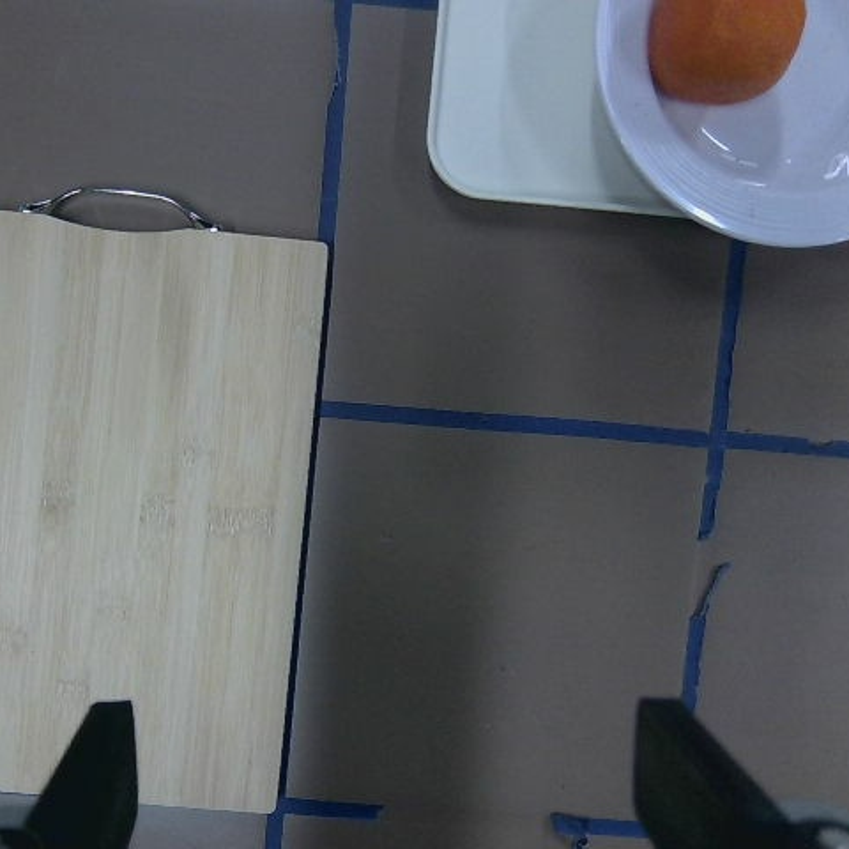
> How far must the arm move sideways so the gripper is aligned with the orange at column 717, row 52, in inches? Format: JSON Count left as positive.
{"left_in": -7.5}
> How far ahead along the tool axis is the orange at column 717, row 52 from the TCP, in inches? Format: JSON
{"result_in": 10.8}
